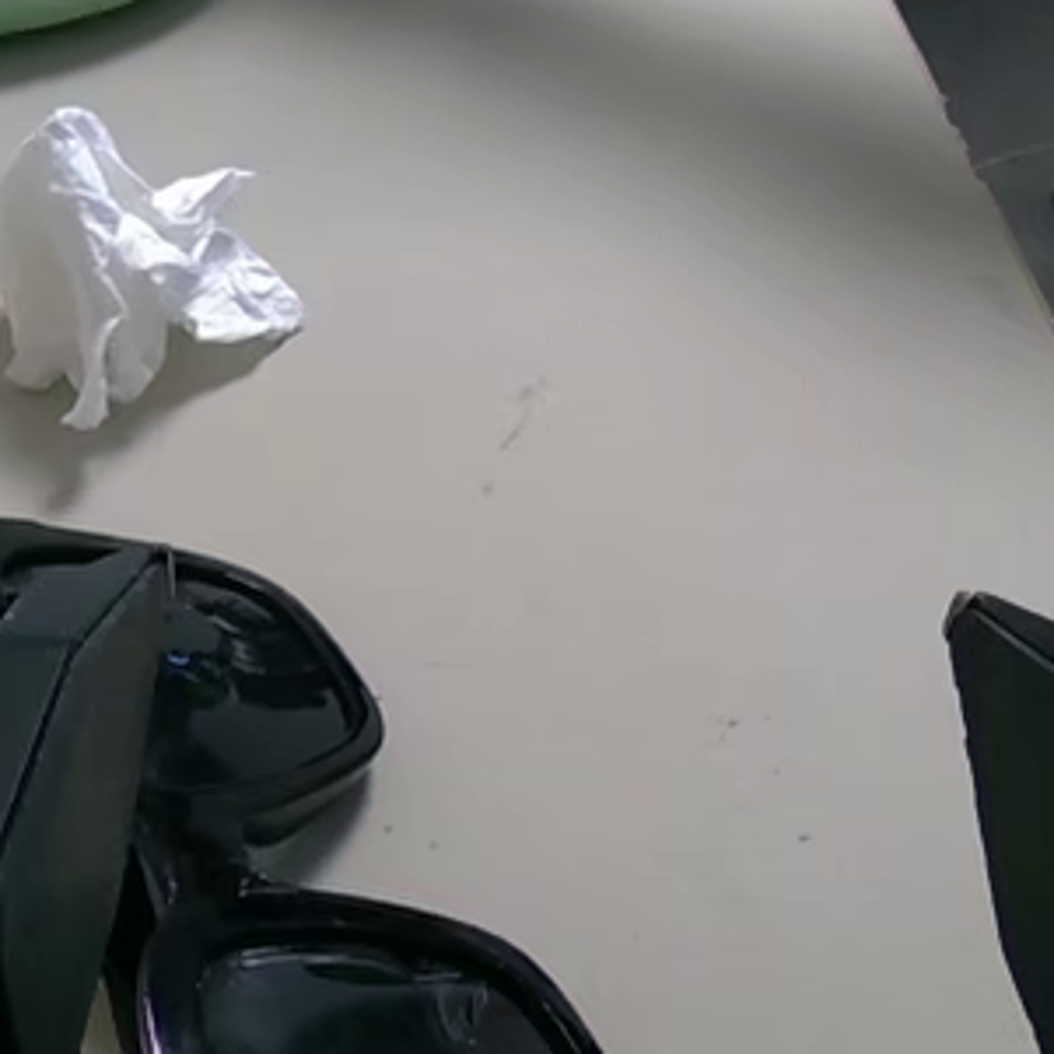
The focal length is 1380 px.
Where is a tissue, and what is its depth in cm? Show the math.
Location: (106, 260)
Edge pixels: (52, 118), (164, 355)
Apparent size = √((164 - 52)² + (355 - 118)²) = 262 px
Physical size ≈ 4.6 cm
Distance from the camera = focal length × physical size / apparent size = 1380 × 4.6 / 262 = 24.2 cm
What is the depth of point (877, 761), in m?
0.20
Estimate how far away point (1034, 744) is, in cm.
10.9
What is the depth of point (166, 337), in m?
0.28
